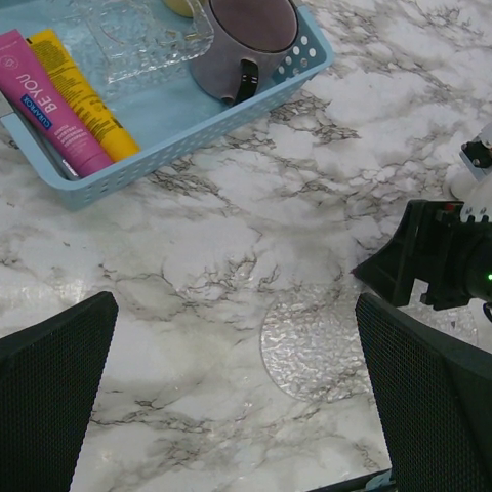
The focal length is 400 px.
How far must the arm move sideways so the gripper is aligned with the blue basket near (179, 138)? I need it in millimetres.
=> 50 millimetres to the left
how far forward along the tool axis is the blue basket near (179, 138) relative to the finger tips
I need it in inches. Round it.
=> 7 inches
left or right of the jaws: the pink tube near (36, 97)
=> left
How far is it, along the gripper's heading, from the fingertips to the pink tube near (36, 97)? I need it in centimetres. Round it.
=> 22 centimetres
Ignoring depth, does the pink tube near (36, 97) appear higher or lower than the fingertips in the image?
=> higher
